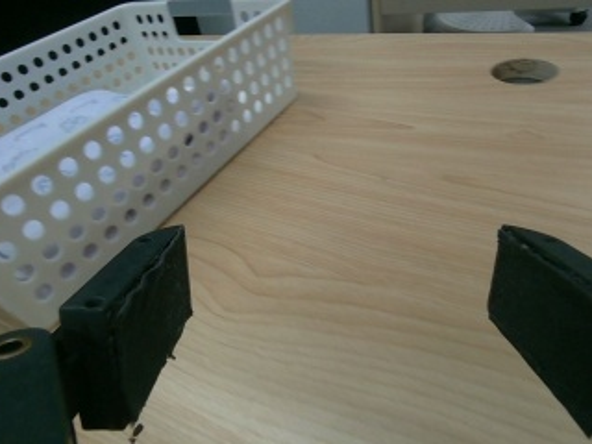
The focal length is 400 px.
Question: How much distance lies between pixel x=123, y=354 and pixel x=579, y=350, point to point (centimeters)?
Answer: 7.7 cm

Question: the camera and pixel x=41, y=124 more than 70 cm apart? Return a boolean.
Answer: false

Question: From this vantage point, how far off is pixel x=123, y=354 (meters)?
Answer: 0.066 m

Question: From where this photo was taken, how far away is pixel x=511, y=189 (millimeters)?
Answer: 224 mm

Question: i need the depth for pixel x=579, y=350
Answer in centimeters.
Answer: 6.7 cm

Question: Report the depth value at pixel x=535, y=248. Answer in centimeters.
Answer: 8.1 cm

